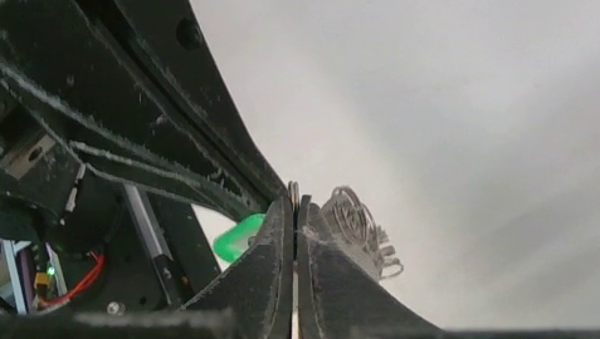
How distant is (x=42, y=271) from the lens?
45.7 centimetres

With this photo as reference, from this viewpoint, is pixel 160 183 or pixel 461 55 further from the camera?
pixel 461 55

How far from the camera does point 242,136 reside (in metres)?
0.162

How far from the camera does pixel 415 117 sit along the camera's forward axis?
0.447 metres

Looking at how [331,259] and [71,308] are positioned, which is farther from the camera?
[71,308]

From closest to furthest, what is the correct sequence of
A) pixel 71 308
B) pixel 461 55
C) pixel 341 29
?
pixel 71 308 → pixel 461 55 → pixel 341 29

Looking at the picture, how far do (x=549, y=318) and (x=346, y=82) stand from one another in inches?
9.73

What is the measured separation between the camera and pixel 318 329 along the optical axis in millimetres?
69

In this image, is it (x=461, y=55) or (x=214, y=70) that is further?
(x=461, y=55)

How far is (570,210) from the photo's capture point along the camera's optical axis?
0.382 metres

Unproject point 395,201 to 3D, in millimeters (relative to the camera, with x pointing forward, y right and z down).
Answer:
(417, 73, 24)

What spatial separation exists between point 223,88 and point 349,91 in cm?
33.0

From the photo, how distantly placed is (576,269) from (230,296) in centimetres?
34.4

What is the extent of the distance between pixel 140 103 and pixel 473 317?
298 mm

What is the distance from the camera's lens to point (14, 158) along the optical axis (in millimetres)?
182

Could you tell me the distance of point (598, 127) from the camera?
406 millimetres

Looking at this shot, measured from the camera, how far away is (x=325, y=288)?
3.49 inches

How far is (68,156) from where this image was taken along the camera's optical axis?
1.187ft

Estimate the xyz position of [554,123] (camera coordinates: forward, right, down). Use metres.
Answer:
(0.416, 0.196, -0.036)

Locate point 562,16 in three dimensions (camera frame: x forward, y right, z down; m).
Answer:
(0.459, 0.226, -0.131)

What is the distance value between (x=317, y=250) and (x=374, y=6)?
448 mm

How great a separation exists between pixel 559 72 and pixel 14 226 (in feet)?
1.390

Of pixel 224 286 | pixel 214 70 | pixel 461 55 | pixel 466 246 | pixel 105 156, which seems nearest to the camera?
pixel 224 286
